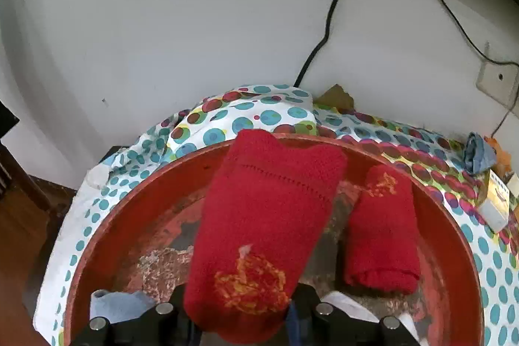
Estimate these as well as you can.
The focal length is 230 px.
Operator: Pretend the robot grabs the light blue cloth seen at (116,307) and brings it to the red sock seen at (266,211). Does the gripper carry it left or right in the frame?
A: right
B: left
Robot: A: right
Operator: Is the red sock narrow enough for the robot's fingers, which open to 0.03 m?
A: Yes
B: No
Robot: B: No
Operator: In the image, to move the red sock to the light blue cloth seen at (116,307), is the direction down or up?
A: up
B: down
Robot: B: down
